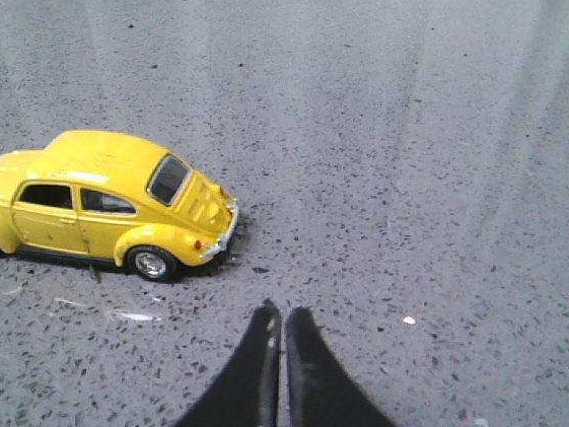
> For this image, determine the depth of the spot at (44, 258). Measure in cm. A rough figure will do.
19 centimeters
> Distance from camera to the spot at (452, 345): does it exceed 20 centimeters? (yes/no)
No
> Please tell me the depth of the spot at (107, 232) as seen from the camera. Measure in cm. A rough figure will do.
18 centimeters
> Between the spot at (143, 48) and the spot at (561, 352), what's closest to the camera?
The spot at (561, 352)
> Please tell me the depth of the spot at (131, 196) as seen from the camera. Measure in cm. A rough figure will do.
17 centimeters
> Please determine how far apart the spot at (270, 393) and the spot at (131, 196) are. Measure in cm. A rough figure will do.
9 centimeters
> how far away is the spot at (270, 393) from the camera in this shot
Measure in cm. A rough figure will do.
10 centimeters
